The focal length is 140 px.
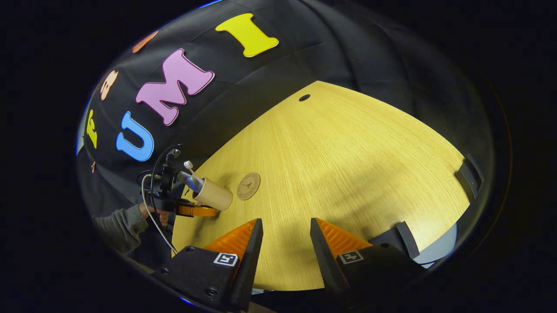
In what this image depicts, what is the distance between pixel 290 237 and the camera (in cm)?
19.8

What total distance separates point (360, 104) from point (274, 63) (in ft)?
1.47

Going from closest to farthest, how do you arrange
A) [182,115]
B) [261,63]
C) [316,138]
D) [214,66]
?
1. [316,138]
2. [214,66]
3. [261,63]
4. [182,115]

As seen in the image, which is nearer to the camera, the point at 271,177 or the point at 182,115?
the point at 271,177

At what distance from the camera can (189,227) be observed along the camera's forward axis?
449 millimetres

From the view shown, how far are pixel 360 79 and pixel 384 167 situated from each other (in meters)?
0.51

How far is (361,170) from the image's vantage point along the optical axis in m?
0.20

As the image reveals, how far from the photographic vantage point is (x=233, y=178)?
0.45 m

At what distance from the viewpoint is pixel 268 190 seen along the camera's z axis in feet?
1.01

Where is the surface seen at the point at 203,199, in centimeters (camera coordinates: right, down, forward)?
(-20.4, 11.7, 31.8)

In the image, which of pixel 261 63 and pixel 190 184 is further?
pixel 261 63

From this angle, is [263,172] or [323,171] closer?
[323,171]

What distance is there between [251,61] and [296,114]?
0.36m

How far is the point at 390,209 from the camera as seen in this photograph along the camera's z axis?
0.13 metres

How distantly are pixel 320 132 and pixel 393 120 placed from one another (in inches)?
7.05

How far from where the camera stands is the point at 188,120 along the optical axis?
0.57 meters

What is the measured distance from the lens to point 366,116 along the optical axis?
248 millimetres

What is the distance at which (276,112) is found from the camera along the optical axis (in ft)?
1.92

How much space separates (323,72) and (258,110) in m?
0.40

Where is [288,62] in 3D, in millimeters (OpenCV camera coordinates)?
(40, -507, 488)

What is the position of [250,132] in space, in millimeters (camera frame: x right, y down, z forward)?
(-131, -143, 615)

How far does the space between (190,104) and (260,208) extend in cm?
60.9

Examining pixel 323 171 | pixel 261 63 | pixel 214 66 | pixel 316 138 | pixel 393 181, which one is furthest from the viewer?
pixel 261 63
